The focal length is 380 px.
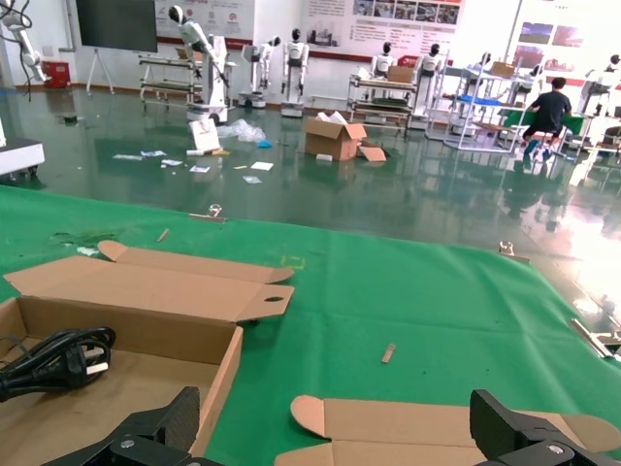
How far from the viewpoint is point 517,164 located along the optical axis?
4.622 metres

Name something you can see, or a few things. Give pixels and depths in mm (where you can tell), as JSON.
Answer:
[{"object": "holed box", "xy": [227, 373], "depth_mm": 341}, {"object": "plain lid", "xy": [437, 427], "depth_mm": 352}, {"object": "cord", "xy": [54, 359]}]

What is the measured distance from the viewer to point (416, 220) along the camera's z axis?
2927 mm

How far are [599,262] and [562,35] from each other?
150.25 inches

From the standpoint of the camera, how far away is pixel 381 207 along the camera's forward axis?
3.115 meters

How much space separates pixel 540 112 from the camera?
4652mm

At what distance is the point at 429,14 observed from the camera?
522.1 centimetres

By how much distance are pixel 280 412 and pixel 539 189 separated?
4.262 metres

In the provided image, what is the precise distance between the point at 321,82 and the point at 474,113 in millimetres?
2262

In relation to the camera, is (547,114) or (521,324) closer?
(521,324)

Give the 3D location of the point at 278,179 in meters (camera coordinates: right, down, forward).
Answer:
(-0.304, -0.511, 3.450)

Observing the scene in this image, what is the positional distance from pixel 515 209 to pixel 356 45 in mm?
3574

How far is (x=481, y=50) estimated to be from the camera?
5123 mm

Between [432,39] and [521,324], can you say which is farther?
[432,39]

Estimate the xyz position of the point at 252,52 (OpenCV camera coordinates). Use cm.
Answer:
(-91.7, -280.4, 580.6)

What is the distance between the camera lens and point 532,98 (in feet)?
15.920

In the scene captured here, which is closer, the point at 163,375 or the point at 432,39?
the point at 163,375

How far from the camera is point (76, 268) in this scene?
49.8 cm
